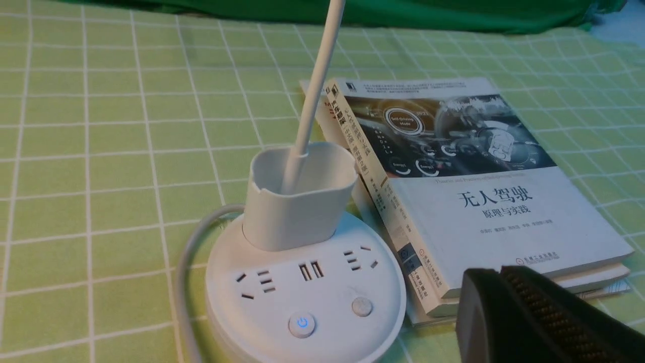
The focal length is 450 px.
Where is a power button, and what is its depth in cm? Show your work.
Pixel: (301, 320)
Edges: (288, 325), (315, 325)
Span in the image = 315 − 288 = 27 px
True span ≈ 1.6 cm
Distance from the camera = focal length × true span ÷ span in the image = 450 × 1.6 ÷ 27 = 26.7 cm
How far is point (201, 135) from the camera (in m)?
0.411
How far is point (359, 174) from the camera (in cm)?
40.0
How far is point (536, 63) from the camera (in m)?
0.660
